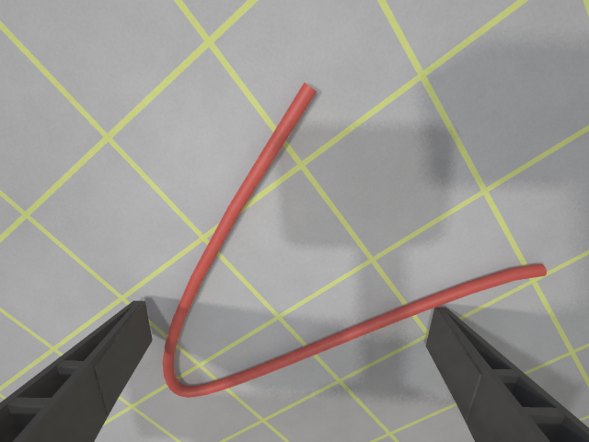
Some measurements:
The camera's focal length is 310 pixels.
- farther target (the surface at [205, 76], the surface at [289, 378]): the surface at [289, 378]
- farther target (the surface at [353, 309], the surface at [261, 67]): the surface at [353, 309]
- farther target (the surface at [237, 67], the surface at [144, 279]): the surface at [144, 279]
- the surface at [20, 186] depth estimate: 3.8 in
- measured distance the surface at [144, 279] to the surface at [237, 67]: 3.0 in
